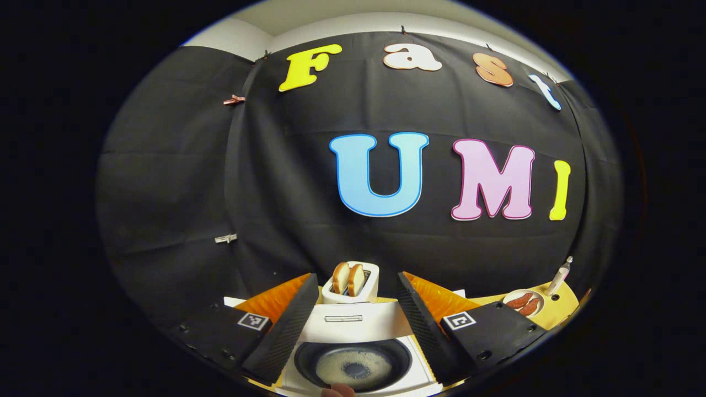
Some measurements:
Please compute the straight-line distance between the surface at 385,112 and the surface at 359,133. [inches]
5.0
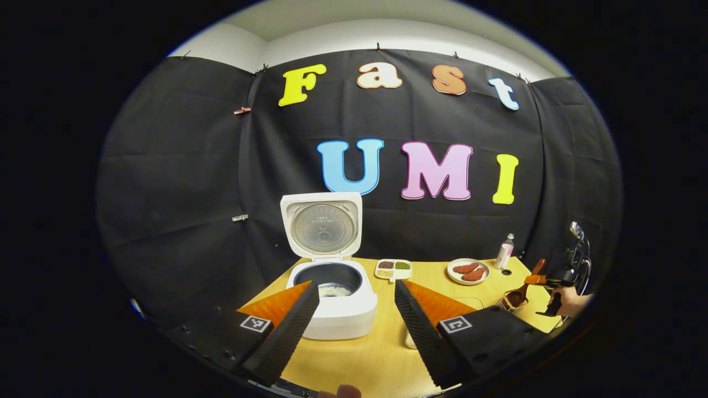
Please compute the straight-line distance between the surface at 268,104 and the divided dish at 393,267. [inches]
49.2
